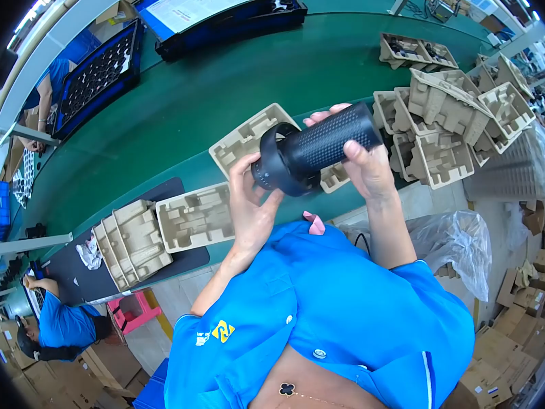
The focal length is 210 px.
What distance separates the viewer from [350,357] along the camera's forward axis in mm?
130

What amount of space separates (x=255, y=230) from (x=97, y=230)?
0.56 m

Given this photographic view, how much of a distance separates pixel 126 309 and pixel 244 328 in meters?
1.97

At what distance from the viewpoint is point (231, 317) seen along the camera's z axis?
209mm

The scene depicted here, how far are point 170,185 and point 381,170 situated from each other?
612 millimetres

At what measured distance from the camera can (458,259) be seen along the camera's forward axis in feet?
1.44

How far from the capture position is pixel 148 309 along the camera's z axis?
4.039 ft

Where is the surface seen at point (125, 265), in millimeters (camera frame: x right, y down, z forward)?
(-438, 176, 488)

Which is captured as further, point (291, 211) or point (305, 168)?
point (291, 211)

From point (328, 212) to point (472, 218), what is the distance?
1.810ft

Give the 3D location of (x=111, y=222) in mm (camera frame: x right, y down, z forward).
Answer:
(-484, 52, 487)

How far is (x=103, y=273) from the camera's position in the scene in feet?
2.09

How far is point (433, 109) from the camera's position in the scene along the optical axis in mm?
336

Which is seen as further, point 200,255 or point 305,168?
point 200,255

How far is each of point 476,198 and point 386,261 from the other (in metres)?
1.79

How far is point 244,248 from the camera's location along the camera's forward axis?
0.967 feet

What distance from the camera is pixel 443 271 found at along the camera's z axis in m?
0.58

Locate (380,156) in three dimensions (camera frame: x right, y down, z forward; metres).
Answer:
(0.133, -0.060, 0.228)

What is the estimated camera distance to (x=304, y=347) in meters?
0.15

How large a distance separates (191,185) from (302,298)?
54.4cm
